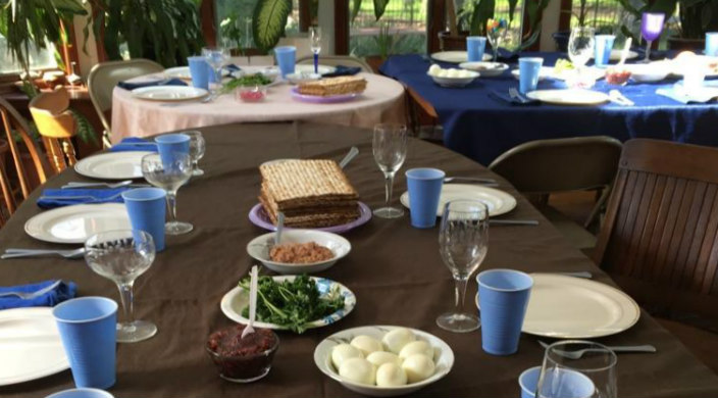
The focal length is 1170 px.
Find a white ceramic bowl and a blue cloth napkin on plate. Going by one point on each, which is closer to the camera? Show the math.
White ceramic bowl: at (299, 237), depth ≈ 205.4 cm
Blue cloth napkin on plate: at (79, 197), depth ≈ 229.8 cm
Comparison: 205.4 < 229.8
Closer: white ceramic bowl
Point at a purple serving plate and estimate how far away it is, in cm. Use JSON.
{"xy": [340, 229], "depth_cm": 212.3}
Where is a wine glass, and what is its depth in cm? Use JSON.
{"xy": [462, 255], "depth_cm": 174.2}
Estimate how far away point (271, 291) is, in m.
1.782
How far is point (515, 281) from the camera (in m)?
1.676
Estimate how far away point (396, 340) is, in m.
1.643
